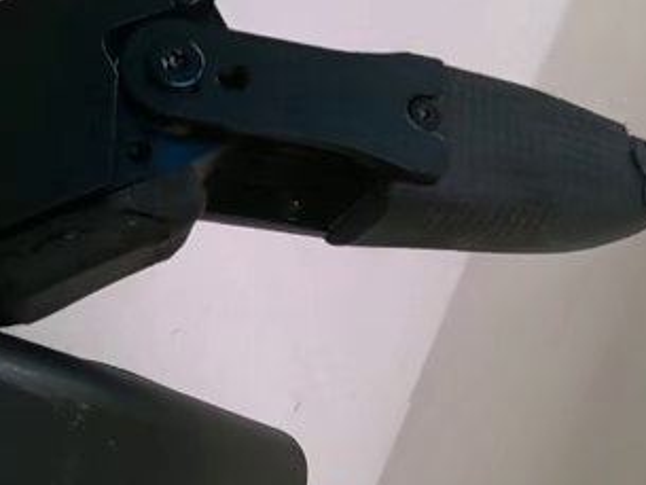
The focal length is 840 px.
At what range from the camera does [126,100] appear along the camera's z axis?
0.085m

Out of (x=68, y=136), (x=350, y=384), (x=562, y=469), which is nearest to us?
(x=68, y=136)

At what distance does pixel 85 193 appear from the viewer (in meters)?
0.081

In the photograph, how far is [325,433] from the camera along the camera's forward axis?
508 mm

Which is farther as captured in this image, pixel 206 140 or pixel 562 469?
pixel 562 469

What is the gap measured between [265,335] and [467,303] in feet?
1.463

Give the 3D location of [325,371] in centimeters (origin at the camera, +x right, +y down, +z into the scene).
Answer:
(0.0, 7.5, 49.1)

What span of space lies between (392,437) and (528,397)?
0.708ft

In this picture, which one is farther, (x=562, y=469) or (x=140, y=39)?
(x=562, y=469)

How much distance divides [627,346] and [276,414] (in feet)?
1.505

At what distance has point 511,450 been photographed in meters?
0.762

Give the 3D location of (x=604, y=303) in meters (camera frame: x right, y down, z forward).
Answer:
(0.264, 0.058, 0.816)

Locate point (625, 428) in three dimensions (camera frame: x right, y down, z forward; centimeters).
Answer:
(26.3, 16.3, 75.7)

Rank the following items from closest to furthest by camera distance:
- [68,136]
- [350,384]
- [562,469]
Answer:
1. [68,136]
2. [350,384]
3. [562,469]

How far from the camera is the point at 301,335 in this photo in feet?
1.499

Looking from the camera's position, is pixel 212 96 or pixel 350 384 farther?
pixel 350 384

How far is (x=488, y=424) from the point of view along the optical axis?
0.776 metres

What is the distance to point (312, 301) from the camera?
18.11 inches

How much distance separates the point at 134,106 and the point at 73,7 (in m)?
0.012

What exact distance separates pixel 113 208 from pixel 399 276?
1.617ft

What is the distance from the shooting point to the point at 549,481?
745 mm

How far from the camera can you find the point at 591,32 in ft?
3.177
